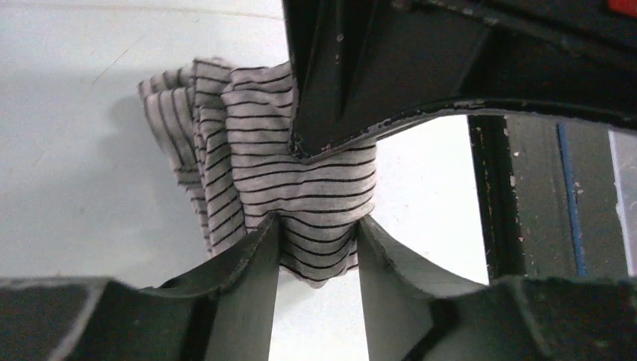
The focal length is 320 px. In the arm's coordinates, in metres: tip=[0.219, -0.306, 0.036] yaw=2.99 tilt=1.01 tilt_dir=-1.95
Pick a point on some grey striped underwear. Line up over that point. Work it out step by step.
Grey striped underwear: at (218, 105)
Where the gripper would land: (317, 222)
Error right in the picture ≈ -0.045 m
Error up in the picture ≈ 0.052 m
Picture right, in the arm's axes = (cos(yaw), sin(yaw)) = (cos(2.99), sin(2.99)) = (-0.989, 0.151)
Picture up, in the arm's axes = (-sin(yaw), cos(yaw)) = (-0.151, -0.989)
Move = error right × picture right + error up × picture up = -0.045 × (-0.989, 0.151) + 0.052 × (-0.151, -0.989) = (0.037, -0.058) m
New position = tip + move = (0.219, -0.306) + (0.037, -0.058) = (0.256, -0.364) m
Distance to move = √(0.037² + (-0.058)²) = 0.069 m
Already lined up (within 0.02 m)? 0.069 ≥ 0.02, so no
